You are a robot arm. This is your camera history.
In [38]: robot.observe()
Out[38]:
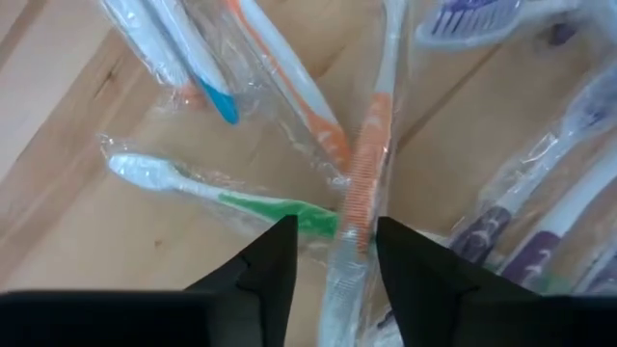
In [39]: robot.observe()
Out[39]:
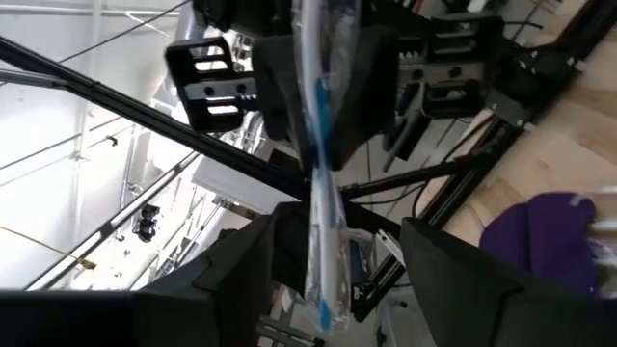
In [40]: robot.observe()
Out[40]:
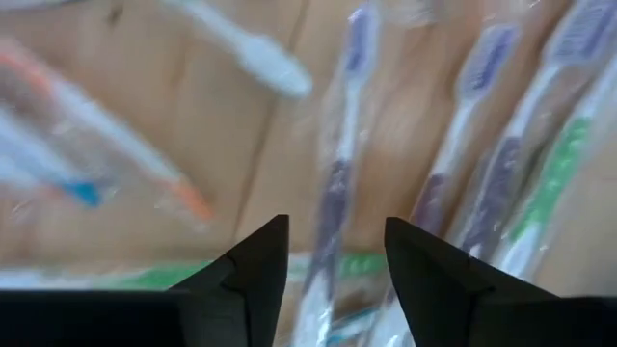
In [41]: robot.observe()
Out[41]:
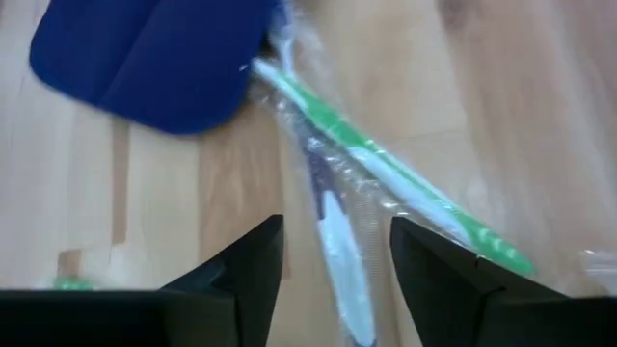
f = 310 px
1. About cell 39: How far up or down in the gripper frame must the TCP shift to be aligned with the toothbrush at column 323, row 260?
Down 2.4 cm
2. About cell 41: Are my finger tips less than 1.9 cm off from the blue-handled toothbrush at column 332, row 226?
No
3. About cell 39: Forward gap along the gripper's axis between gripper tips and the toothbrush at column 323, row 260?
About 1.4 cm
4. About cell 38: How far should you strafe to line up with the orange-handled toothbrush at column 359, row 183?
Right 0.7 cm
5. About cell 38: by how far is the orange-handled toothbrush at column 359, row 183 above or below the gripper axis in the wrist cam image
Up 1.3 cm
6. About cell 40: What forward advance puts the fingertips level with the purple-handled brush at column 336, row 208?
About 3.5 cm
